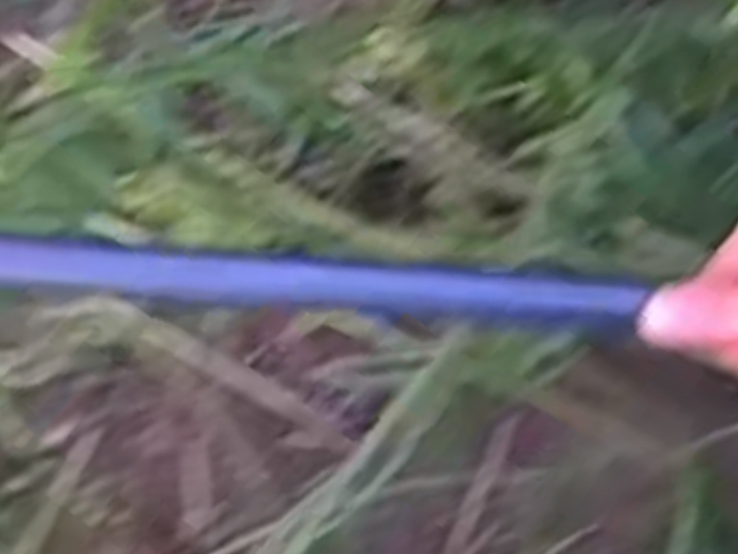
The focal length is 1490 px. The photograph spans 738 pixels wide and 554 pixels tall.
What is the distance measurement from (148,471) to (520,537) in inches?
15.51

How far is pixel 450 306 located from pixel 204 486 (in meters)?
1.023

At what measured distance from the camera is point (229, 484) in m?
1.593

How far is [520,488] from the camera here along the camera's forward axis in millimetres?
1518

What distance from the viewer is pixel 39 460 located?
1.558m

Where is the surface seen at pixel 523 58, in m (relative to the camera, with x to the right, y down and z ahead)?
(0.112, -0.158, 1.070)

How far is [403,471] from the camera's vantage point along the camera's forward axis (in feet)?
4.882

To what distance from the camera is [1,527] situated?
60.70 inches

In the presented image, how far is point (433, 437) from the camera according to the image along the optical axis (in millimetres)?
1484

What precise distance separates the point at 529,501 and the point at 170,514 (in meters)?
0.377

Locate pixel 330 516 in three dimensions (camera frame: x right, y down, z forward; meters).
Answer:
(-0.037, 0.233, 1.471)

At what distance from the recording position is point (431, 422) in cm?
147.5

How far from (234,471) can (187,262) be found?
1.012 metres

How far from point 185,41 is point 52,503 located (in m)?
0.761

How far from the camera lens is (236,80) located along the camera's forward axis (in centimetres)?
93.2

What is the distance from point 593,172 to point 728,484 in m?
0.548

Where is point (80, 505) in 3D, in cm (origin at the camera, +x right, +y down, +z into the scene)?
(-30.0, 23.7, 156.9)

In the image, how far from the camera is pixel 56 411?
5.117 feet
